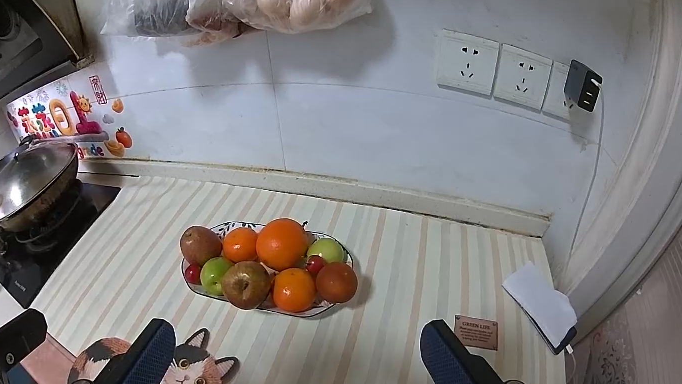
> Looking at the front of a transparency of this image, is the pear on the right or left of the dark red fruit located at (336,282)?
Left
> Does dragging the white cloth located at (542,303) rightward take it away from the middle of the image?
Yes
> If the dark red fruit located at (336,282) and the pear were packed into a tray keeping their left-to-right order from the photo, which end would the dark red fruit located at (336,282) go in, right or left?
Right
